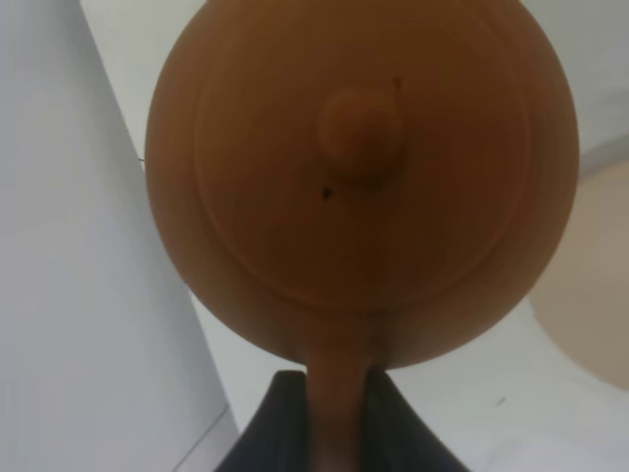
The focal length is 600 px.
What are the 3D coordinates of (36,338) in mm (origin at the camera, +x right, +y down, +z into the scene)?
(-150, 56, 327)

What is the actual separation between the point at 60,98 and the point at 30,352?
139mm

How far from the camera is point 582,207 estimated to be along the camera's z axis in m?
0.217

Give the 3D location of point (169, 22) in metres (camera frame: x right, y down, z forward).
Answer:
(-0.058, -0.086, 0.243)

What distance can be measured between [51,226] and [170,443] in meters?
0.149

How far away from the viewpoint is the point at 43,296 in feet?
1.052

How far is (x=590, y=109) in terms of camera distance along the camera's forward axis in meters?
0.204

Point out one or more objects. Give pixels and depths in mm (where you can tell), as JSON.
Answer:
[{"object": "teapot", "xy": [364, 177]}, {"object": "beige disc", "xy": [590, 285], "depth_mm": 227}]

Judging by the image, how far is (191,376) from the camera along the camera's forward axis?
1.162ft

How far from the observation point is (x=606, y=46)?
19.2 cm

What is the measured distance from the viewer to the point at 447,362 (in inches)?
10.43

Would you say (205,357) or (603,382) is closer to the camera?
(603,382)

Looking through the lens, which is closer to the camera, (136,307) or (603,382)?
(603,382)

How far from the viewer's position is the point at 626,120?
201 millimetres

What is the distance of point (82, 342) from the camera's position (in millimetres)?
333

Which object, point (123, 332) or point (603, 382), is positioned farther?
point (123, 332)

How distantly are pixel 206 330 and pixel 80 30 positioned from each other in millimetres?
166

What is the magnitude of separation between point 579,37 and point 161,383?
0.277 m
